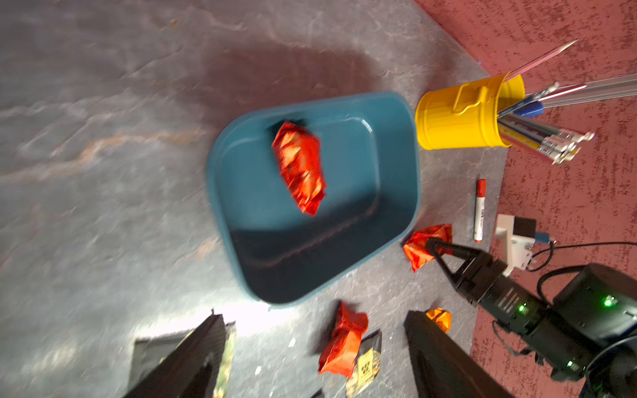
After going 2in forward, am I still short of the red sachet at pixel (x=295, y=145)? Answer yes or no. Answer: Yes
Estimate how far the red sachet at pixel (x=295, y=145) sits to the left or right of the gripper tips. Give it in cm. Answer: 2.0cm left or so.
